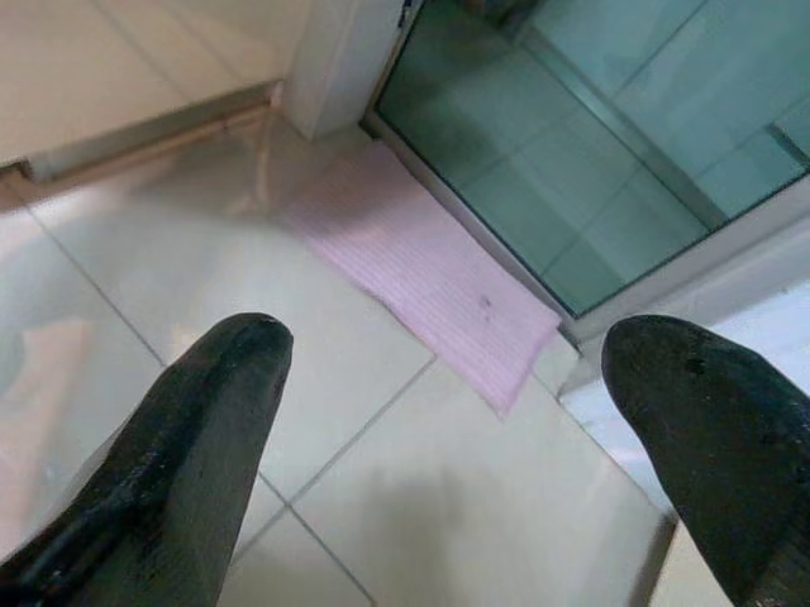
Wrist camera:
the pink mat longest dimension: 0.545 metres
